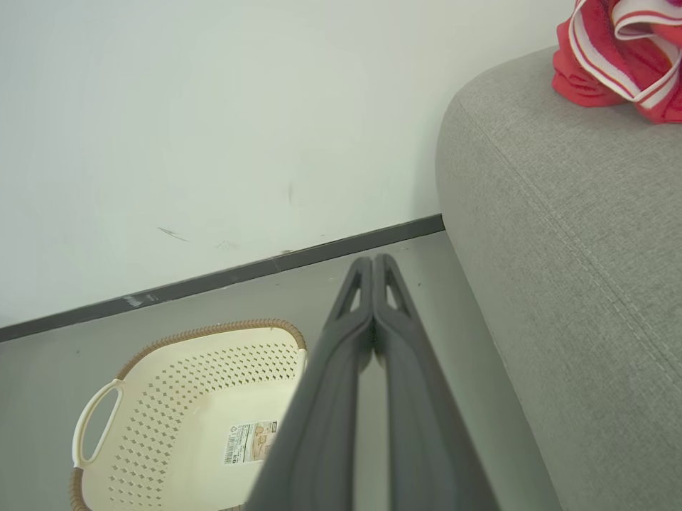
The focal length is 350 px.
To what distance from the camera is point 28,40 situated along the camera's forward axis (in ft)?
1.488

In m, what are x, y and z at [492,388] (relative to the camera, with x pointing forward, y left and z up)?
(0.501, -0.219, -0.192)

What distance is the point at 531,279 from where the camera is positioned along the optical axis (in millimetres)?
281

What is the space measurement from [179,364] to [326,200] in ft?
1.210

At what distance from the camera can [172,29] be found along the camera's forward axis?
1.495 feet

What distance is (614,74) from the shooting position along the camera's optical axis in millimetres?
235

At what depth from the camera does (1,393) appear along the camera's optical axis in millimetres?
793

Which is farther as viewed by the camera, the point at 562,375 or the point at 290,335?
the point at 290,335

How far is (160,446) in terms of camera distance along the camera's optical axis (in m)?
0.535

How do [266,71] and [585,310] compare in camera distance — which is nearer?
[585,310]

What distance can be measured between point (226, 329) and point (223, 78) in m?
0.358

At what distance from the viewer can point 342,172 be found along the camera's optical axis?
623 mm

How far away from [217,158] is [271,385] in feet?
1.262

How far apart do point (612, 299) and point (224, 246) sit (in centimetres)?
67.0

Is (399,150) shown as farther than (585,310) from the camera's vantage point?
Yes

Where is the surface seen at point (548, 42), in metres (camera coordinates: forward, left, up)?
(0.472, -0.289, 0.298)

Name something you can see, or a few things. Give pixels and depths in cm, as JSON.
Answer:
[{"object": "seat", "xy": [610, 249], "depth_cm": 21.4}, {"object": "basket", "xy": [198, 376], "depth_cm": 58.1}]

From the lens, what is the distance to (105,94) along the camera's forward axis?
0.511m
